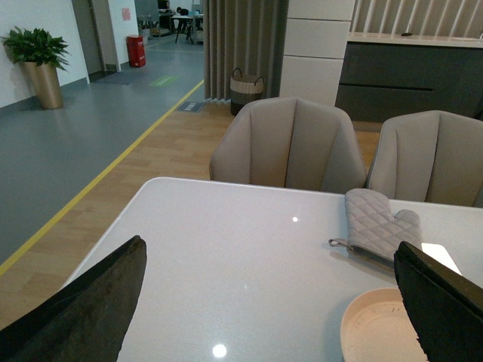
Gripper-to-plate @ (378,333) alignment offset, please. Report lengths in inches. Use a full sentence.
In its own frame, the gripper should go toward the plate @ (378,333) by 7.5 in to the right and 13.2 in down.
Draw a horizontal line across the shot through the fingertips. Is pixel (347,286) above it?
No.
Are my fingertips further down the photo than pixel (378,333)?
No.
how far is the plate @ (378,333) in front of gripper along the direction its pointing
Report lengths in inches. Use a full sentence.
Only counting the approach direction, the plate @ (378,333) is forward of the fingertip plane by 7.5 in.
